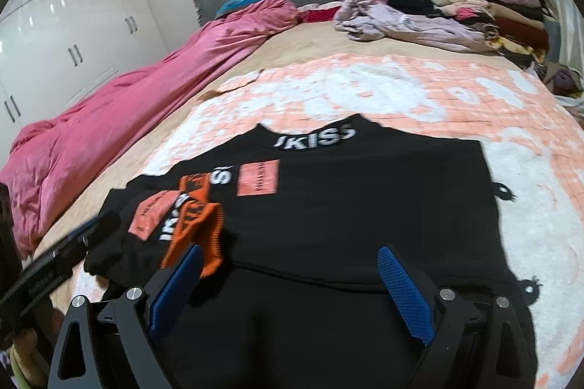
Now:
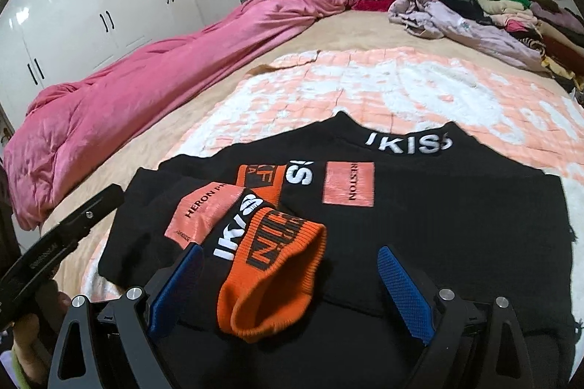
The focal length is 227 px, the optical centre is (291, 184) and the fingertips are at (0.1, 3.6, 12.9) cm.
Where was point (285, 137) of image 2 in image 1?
[215, 150]
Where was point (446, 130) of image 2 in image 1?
[347, 122]
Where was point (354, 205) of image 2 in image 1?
[260, 194]
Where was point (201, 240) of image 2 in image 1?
[151, 230]
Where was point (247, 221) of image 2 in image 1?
[179, 211]
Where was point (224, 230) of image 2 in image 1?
[166, 221]
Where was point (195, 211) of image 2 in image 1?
[147, 210]
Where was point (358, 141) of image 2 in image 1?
[268, 145]
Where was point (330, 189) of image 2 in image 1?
[242, 185]
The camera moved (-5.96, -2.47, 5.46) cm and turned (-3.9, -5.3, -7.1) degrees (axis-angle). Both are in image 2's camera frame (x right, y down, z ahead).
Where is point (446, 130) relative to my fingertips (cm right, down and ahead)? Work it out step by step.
In image 1: (347, 122)
Lens distortion: too large to triangulate
Estimated depth ≈ 19.0 cm
Right of the camera ≈ 16.2 cm
Down from the camera ≈ -5.6 cm
Offset = (right, down, depth) - fingertips = (16.2, -5.6, 19.0) - (0.1, 3.6, 12.9) = (16.1, -9.2, 6.1) cm
Between the fingers? no
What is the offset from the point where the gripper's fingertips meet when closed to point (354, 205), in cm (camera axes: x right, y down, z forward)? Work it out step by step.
In image 1: (260, 194)
Lens distortion: small
Without the rotation = (260, 194) rotated by (3.9, 5.3, 7.1) degrees = (281, 176)
Disparity in x = 281 - 354 = -73 px
Pixels from centre = 281 - 291 = -10 px
Depth = (focal length * move right - pixels from centre * move ahead) / disparity = (227 * (-5.96) - (-10) * 5.46) / (-73) = (-1352.92 - (-54.6)) / (-73) = -1298.32 / (-73) = 17.8 cm
Right of the camera ≈ 5.2 cm
Down from the camera ≈ 1.7 cm
Offset = (right, down, depth) - fingertips = (5.2, 1.7, 17.8) - (0.1, 3.6, 12.9) = (5.1, -1.9, 4.9) cm
Between the fingers? no
